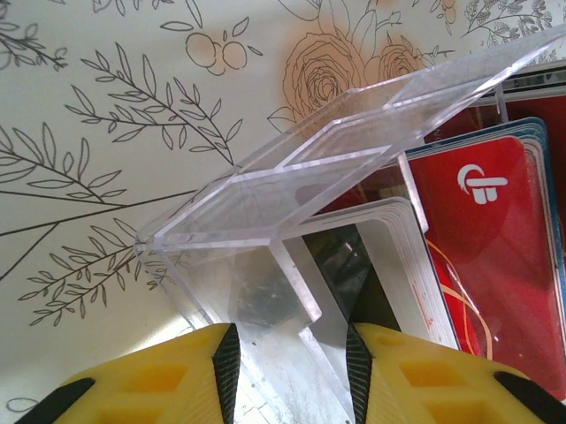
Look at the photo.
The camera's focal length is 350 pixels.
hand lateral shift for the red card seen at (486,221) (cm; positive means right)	+4.6
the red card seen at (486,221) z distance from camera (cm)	8.1
